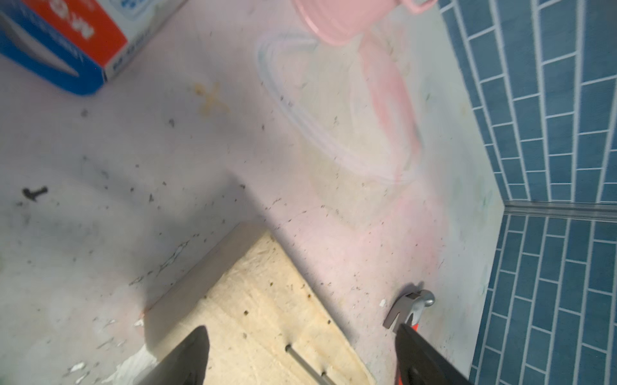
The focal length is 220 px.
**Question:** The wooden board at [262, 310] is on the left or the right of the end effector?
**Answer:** left

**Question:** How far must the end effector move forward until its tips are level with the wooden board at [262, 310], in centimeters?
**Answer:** 2.7

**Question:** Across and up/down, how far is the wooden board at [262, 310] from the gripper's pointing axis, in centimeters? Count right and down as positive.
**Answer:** (-2.3, 2.3)

